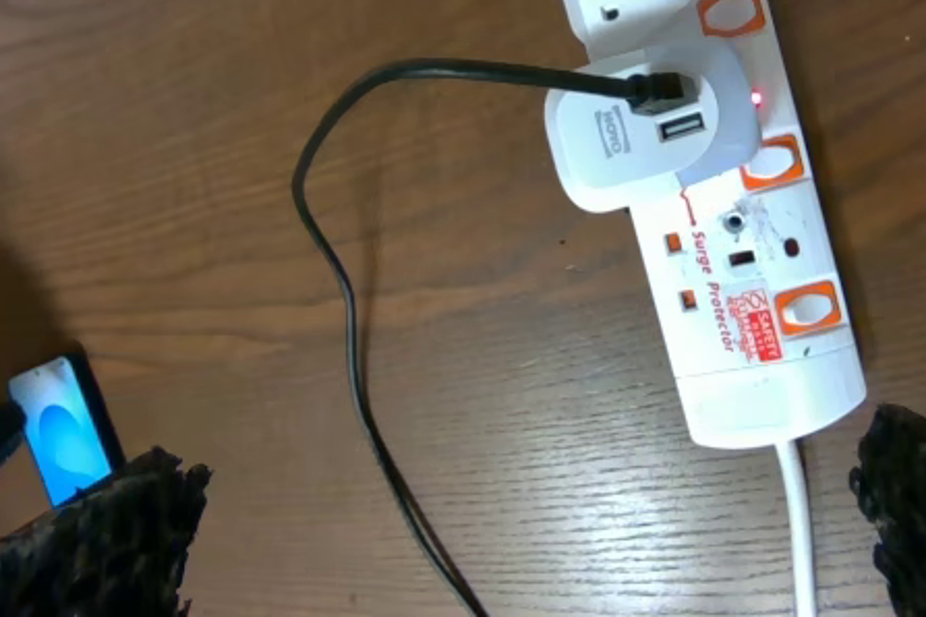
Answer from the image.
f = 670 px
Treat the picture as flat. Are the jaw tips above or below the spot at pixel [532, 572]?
above
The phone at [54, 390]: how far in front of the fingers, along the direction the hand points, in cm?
26.8 cm
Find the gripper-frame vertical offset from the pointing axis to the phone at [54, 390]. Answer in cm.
18.7 cm down
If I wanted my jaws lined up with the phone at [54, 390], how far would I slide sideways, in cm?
27.9 cm to the left
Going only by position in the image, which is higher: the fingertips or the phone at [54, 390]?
the phone at [54, 390]
